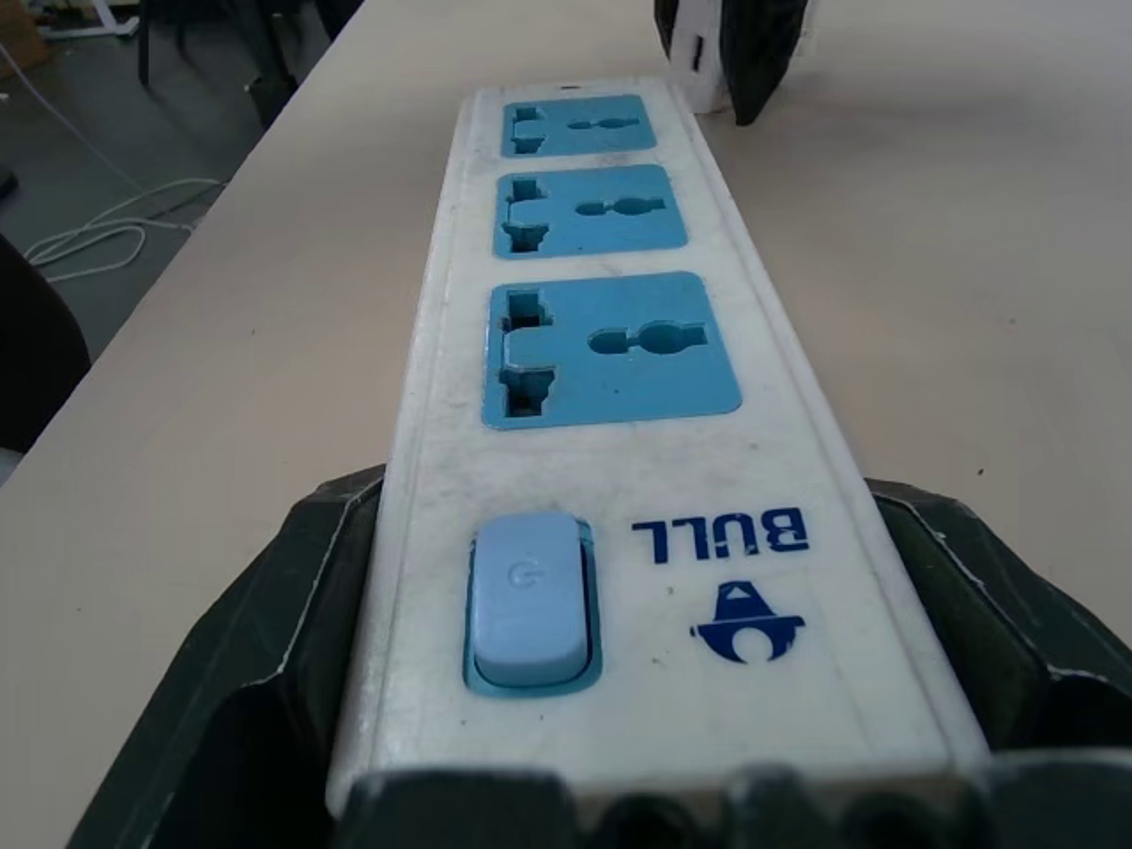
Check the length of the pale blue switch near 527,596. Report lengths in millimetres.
16 millimetres.
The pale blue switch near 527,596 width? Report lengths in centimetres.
1.0 centimetres.
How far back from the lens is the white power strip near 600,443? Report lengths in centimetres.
8.0 centimetres.
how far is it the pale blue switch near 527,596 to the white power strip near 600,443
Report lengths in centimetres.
2.2 centimetres.
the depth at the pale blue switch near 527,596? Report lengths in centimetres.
6.4 centimetres.
